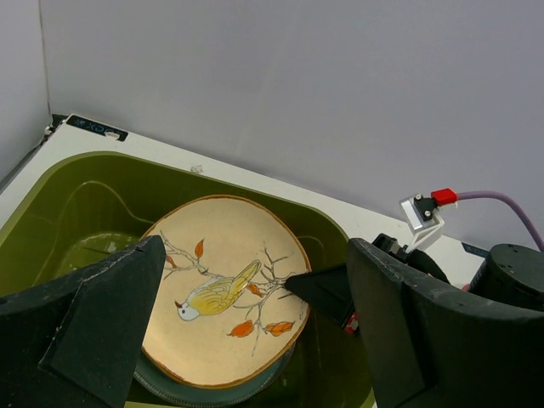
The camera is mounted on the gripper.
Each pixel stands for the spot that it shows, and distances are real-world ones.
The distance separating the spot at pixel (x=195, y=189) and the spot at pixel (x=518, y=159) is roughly 27 inches.
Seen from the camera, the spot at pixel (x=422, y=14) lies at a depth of 21 inches.
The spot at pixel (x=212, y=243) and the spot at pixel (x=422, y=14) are 19 inches apart.
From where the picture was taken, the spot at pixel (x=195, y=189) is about 18 inches away.
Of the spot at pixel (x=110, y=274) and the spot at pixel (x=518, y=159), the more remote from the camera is the spot at pixel (x=518, y=159).
